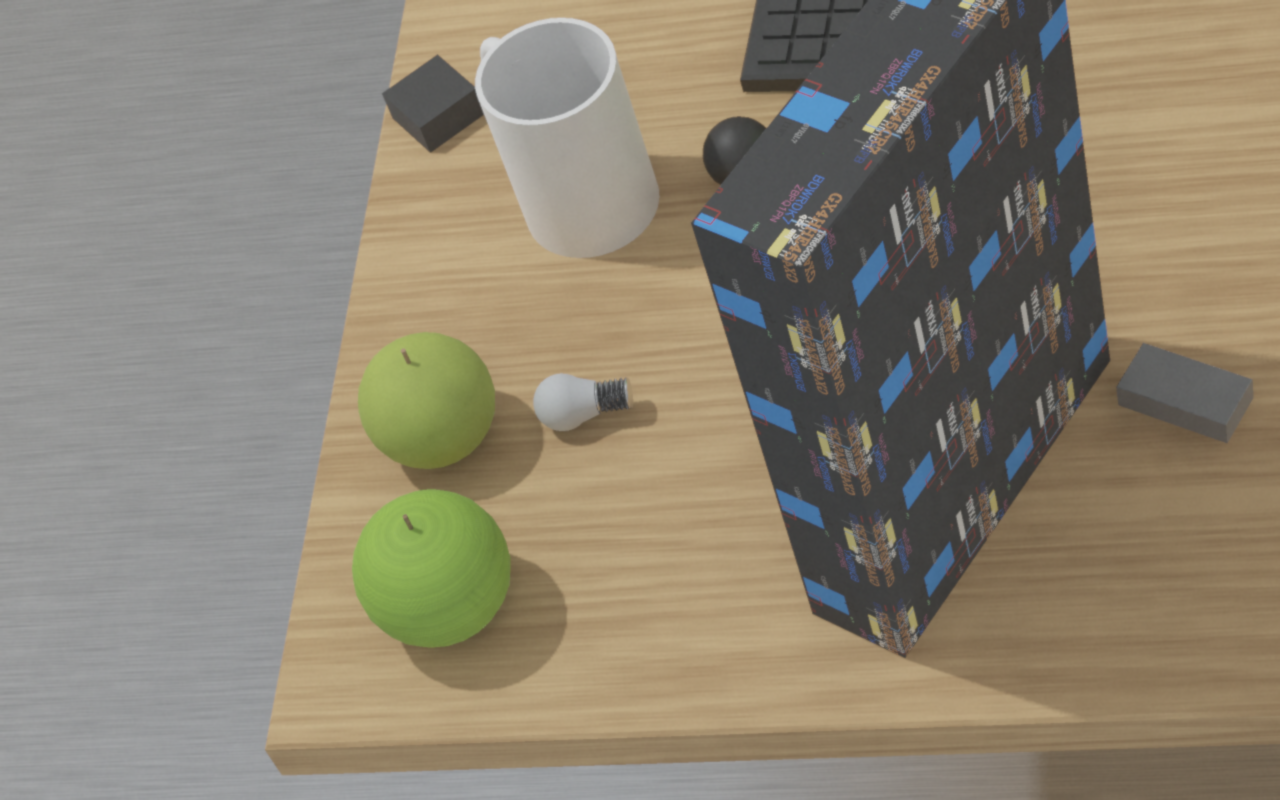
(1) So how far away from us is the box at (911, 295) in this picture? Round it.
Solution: 1.1 m
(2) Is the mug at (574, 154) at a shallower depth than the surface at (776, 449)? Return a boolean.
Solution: False
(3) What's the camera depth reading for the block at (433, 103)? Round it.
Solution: 1.5 m
